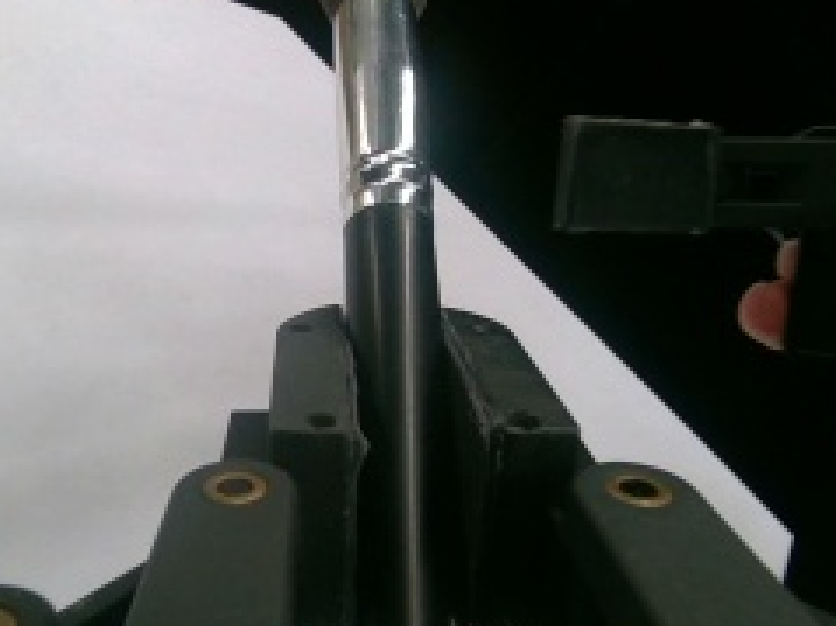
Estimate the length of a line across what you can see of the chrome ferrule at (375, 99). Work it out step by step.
Real size ≈ 1.1 cm
Endpoints: (341, 102), (422, 97)
Apparent size = √((422 − 341)² + (102 − 97)²) = 81 px
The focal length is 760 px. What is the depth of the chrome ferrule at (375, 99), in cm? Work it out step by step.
Distance = focal length × real size ÷ apparent size = 760 × 1.1 ÷ 81 = 10.3 cm
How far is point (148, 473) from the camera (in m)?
0.191
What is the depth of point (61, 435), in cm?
18.3
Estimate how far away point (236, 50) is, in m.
0.461
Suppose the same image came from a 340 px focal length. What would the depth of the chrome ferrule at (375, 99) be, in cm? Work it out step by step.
Distance = focal length × real size ÷ apparent size = 340 × 1.1 ÷ 81 = 4.6 cm
